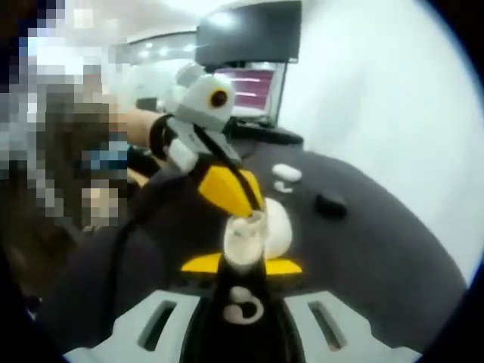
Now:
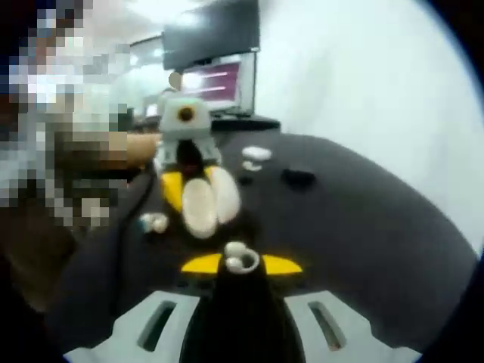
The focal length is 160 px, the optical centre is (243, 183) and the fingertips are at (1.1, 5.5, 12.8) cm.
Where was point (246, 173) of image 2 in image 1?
[276, 194]
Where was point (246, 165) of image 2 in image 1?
[277, 186]
